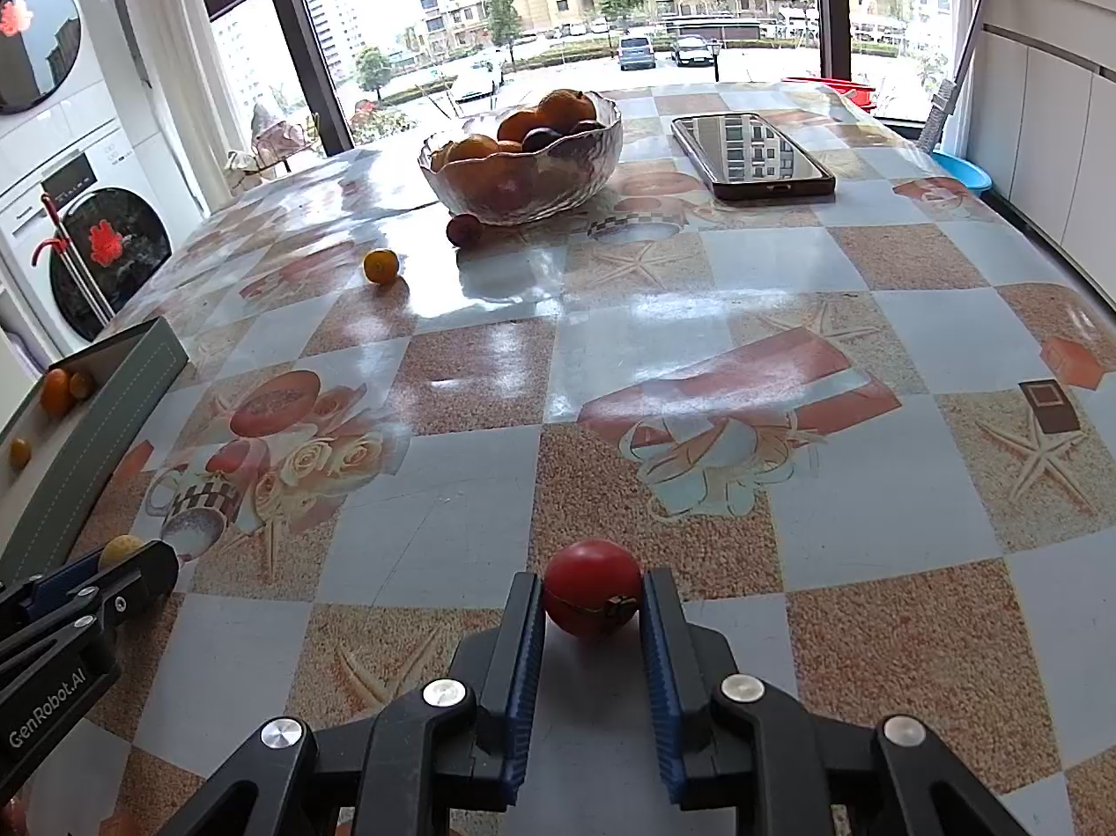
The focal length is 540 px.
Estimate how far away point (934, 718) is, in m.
0.09
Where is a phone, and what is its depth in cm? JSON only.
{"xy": [741, 152], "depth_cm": 29.7}
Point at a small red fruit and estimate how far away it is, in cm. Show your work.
Location: (594, 577)
Opposite edges: (592, 539), (592, 637)
Span in the image = 637 - 539 = 98 px
Real span ~ 2.2 cm
Depth = focal length * real span / span in the image = 540 * 2.2 / 98 = 12.1 cm
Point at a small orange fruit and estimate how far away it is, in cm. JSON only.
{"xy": [476, 144], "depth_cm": 25.6}
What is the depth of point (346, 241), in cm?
33.2
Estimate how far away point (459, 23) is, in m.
2.05
